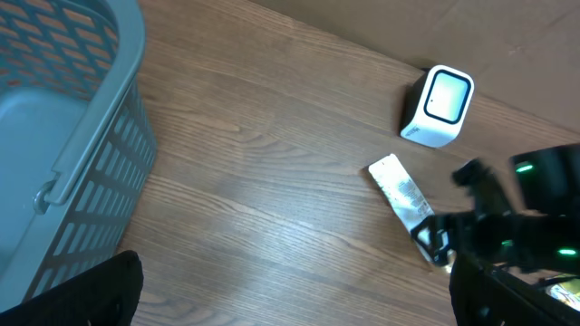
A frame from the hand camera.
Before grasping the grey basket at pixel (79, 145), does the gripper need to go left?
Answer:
yes
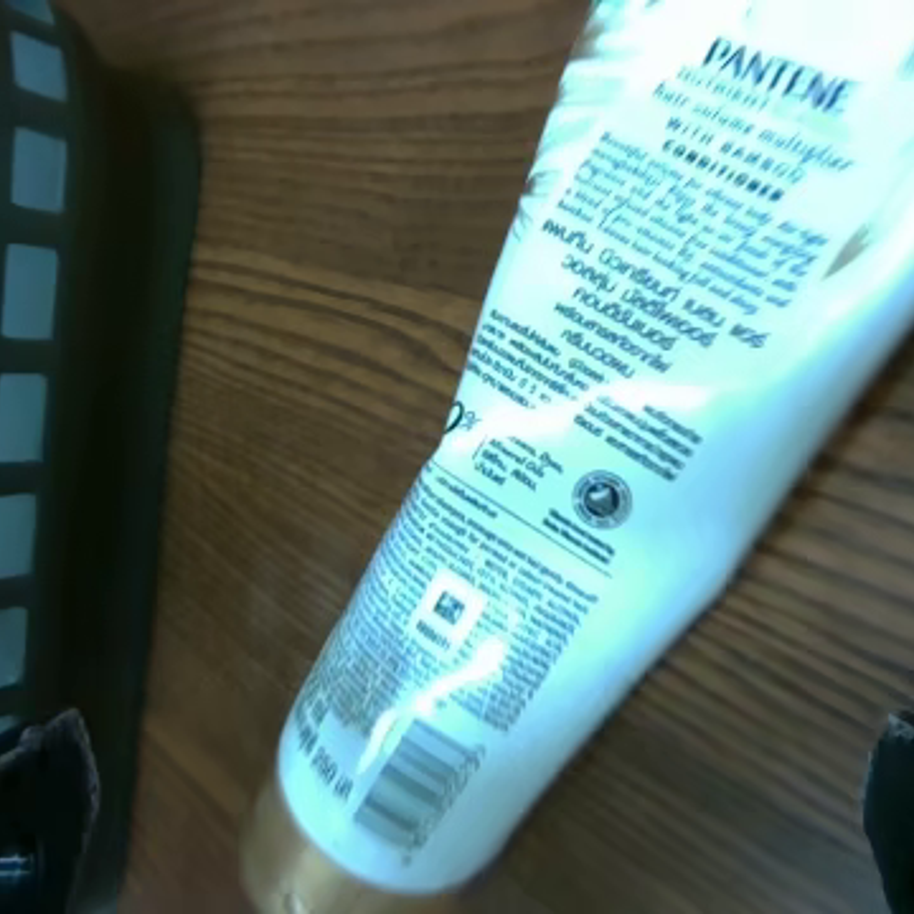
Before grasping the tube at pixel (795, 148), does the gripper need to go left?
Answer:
no
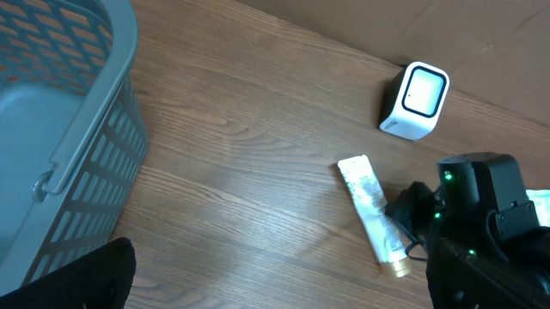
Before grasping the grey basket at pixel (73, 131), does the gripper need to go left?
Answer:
yes
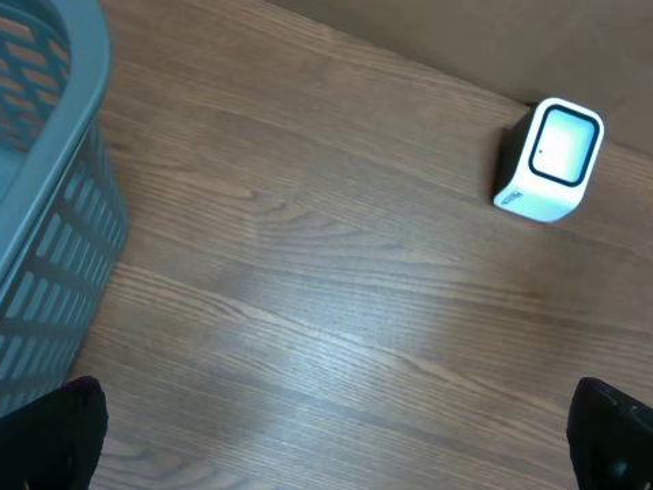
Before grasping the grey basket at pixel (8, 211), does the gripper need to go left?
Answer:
yes
